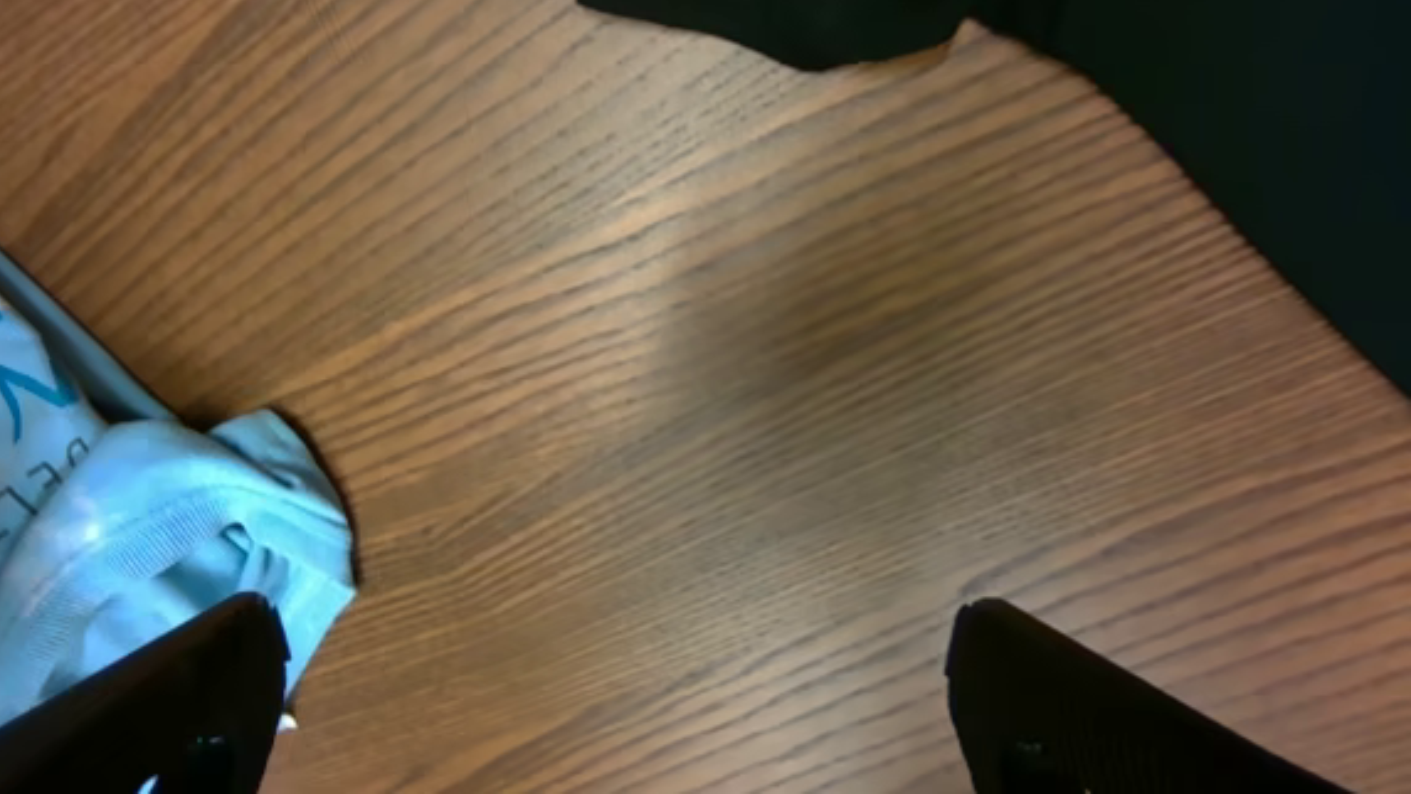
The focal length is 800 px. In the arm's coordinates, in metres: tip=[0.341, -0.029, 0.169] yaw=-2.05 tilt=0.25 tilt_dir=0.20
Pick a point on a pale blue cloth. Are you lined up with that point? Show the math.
Pale blue cloth: at (48, 531)
Spot straight below the gripper: (702, 329)
Offset right in the image ≈ -0.238 m
Offset up in the image ≈ -0.081 m
Image right, in the arm's axes = (cos(yaw), sin(yaw)) = (cos(-2.05), sin(-2.05)) = (-0.461, -0.887)
Image up, in the arm's axes = (-sin(yaw), cos(yaw)) = (0.887, -0.461)
Move = offset right × image right + offset up × image up = -0.238 × (-0.461, -0.887) + (-0.081) × (0.887, -0.461) = (0.038, 0.248) m
Goal = tip + move = (0.341, -0.029) + (0.038, 0.248) = (0.379, 0.219) m
Distance to move = √(0.038² + 0.248²) = 0.251 m
Lined up (within 0.02 m)? 0.251 ≥ 0.02, so no
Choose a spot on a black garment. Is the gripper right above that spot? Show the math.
Black garment: at (1227, 8)
Spot straight below the gripper: (702, 329)
Offset right in the image ≈ 0.139 m
Offset up in the image ≈ 0.096 m
Image right, in the arm's axes = (cos(yaw), sin(yaw)) = (cos(-2.05), sin(-2.05)) = (-0.461, -0.887)
Image up, in the arm's axes = (-sin(yaw), cos(yaw)) = (0.887, -0.461)
Move = offset right × image right + offset up × image up = 0.139 × (-0.461, -0.887) + 0.096 × (0.887, -0.461) = (0.021, -0.168) m
Goal = tip + move = (0.341, -0.029) + (0.021, -0.168) = (0.362, -0.197) m
Distance to move = √(0.021² + (-0.168)²) = 0.169 m
Lined up (within 0.02 m)? 0.169 ≥ 0.02, so no
